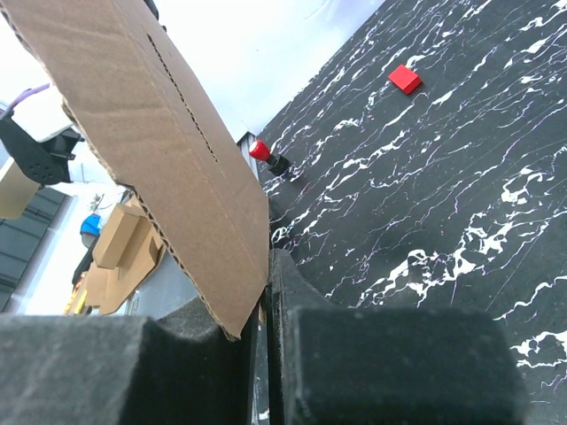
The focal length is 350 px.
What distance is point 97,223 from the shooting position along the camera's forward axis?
1923 millimetres

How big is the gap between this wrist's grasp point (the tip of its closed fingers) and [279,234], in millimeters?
457

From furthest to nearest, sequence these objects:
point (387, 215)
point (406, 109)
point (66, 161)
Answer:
point (66, 161) → point (406, 109) → point (387, 215)

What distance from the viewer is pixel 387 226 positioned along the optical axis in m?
0.439

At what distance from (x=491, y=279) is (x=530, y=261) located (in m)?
0.035

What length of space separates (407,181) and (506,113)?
5.14 inches

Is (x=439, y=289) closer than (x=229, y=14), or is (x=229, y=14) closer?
(x=439, y=289)

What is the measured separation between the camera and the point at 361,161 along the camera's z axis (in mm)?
537

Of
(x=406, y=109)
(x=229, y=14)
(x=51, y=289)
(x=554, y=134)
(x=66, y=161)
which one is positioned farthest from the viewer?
(x=51, y=289)

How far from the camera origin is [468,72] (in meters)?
0.461

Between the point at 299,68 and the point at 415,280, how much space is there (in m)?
0.630

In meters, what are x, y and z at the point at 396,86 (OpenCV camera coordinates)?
(0.181, -0.209, 0.559)

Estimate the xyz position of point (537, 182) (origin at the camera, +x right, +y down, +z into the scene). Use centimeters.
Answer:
(24.2, -3.1, 32.9)

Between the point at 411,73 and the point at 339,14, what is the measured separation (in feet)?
1.116

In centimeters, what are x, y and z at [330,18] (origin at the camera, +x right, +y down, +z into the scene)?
(10.1, -43.8, 76.6)

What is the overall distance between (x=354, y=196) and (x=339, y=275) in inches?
4.88

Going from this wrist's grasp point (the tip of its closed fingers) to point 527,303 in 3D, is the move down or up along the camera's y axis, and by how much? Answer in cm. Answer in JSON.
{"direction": "down", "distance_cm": 5.7}

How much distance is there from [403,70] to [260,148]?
28.1 cm

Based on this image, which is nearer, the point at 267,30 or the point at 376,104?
the point at 376,104

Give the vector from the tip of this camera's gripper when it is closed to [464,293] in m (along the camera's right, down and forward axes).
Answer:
(0.180, 0.057, 0.181)

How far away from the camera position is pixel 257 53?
0.797m

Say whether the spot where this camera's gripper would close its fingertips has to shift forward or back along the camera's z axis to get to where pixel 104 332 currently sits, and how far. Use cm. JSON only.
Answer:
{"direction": "back", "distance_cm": 11.7}

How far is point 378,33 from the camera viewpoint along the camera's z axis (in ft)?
2.248

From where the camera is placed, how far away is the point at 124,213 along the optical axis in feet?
3.340

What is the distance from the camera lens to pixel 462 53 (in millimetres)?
486

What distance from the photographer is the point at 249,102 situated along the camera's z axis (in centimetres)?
87.1

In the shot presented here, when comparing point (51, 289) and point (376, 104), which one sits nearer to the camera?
point (376, 104)
